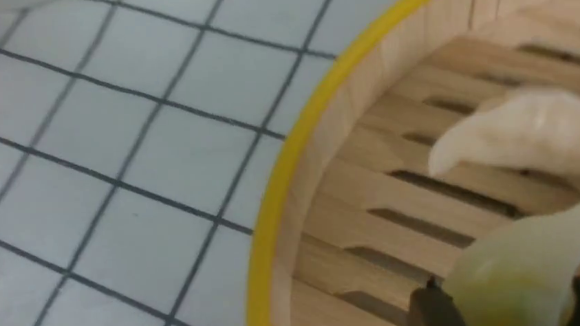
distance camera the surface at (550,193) 19.8 cm.
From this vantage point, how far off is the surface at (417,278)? 19.2 cm.
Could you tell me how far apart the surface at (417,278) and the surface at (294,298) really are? 3.8 cm.
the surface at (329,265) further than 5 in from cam Yes.
